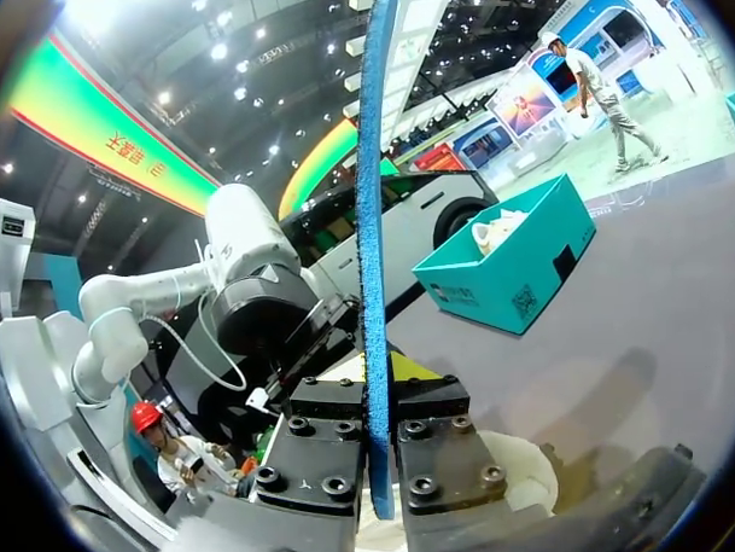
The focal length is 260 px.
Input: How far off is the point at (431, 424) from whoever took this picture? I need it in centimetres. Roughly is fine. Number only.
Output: 7
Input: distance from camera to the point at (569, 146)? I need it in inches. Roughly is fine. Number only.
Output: 150
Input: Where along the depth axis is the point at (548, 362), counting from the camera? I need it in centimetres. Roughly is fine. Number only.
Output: 25
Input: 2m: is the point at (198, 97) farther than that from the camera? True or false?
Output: True
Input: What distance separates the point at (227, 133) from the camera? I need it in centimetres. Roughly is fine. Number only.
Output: 469
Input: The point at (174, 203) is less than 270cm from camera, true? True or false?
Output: False
